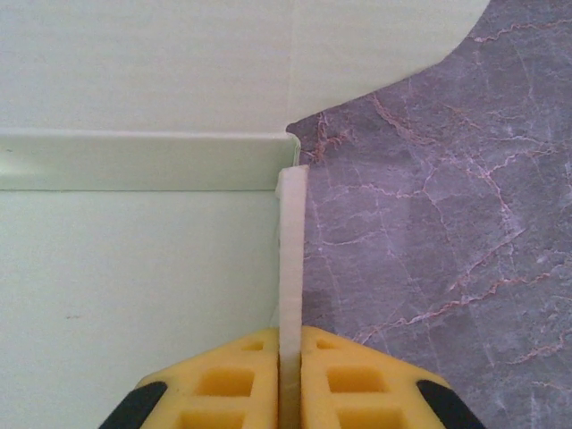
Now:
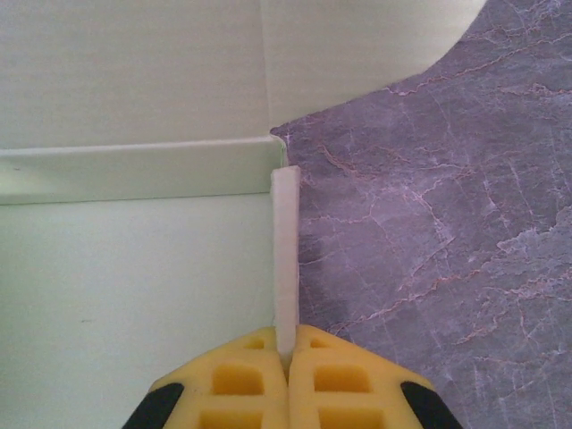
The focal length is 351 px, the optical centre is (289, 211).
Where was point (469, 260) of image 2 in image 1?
[538, 260]
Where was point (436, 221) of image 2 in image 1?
[504, 207]
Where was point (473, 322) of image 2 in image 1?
[535, 337]
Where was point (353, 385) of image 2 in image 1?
on the gripper
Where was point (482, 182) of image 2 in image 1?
[563, 165]
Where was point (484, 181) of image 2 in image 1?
[566, 164]
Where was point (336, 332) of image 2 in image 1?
[367, 337]
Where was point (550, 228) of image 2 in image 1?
out of view
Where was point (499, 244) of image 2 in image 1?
out of view
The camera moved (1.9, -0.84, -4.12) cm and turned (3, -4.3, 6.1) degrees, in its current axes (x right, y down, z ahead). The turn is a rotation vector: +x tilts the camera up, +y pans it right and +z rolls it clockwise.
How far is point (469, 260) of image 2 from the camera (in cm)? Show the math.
In image 1: (538, 260)
Lens distortion: small
Without the rotation = (538, 260) rotated by (-3, 4.3, -6.1) degrees = (587, 252)
Disparity in x = 587 - 469 = 118 px
Pixels from centre = 587 - 289 = 298 px
Depth = (focal length * move right - pixels from centre * move ahead) / disparity = (351 * 1.9 - 298 * (-4.12)) / 118 = (666.9 - (-1227.76)) / 118 = 1894.66 / 118 = 16.1 cm
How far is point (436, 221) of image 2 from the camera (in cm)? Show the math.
In image 1: (504, 207)
Lens distortion: small
Without the rotation = (504, 207) rotated by (-3, 4.3, -6.1) degrees = (541, 200)
Disparity in x = 541 - 436 = 105 px
Pixels from centre = 541 - 289 = 252 px
Depth = (focal length * move right - pixels from centre * move ahead) / disparity = (351 * 1.9 - 252 * (-4.12)) / 105 = (666.9 - (-1038.24)) / 105 = 1705.14 / 105 = 16.2 cm
